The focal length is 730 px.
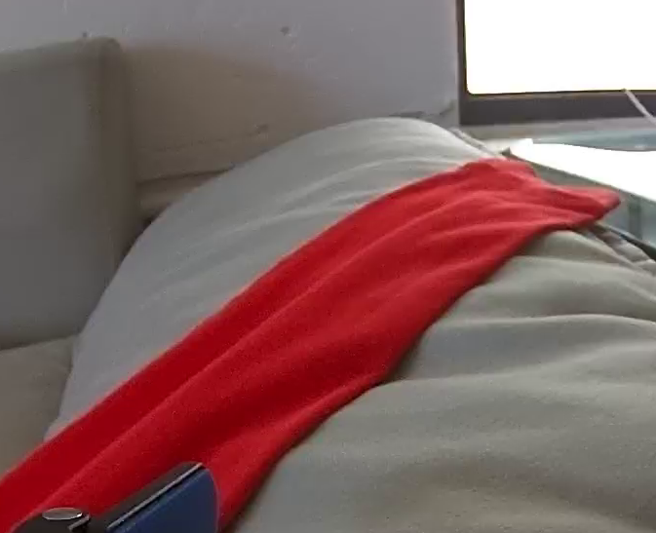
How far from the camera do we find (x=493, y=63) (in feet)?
2.89

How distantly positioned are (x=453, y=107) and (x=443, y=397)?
2.007 ft

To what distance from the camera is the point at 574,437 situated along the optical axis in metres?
0.16

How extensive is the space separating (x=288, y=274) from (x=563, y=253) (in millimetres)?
116

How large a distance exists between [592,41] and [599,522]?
0.90 m

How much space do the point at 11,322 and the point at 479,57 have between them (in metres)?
0.63

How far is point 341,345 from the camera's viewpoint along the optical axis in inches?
9.28

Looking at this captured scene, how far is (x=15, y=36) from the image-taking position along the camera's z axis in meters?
0.66

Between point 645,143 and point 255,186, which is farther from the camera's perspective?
point 645,143

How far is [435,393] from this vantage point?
8.14 inches

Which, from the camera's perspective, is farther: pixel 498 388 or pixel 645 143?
pixel 645 143

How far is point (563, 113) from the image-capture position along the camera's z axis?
2.955 ft

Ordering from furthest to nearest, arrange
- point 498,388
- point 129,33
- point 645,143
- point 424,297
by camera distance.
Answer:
point 645,143 → point 129,33 → point 424,297 → point 498,388

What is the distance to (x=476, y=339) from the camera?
0.23 metres

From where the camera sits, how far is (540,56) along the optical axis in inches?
35.19

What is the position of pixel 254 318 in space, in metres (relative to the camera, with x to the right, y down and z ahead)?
(-0.029, 0.020, 0.284)

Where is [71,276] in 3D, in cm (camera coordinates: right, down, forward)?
(-20.3, 0.5, 54.8)

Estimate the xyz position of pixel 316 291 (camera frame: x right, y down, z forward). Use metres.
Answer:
(-0.004, 0.009, 0.268)

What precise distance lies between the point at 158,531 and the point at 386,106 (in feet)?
2.25

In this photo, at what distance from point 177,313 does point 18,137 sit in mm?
318

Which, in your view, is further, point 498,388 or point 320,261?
point 320,261

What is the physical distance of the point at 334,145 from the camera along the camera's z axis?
539 millimetres

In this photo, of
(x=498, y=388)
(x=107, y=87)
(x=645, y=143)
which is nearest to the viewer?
(x=498, y=388)
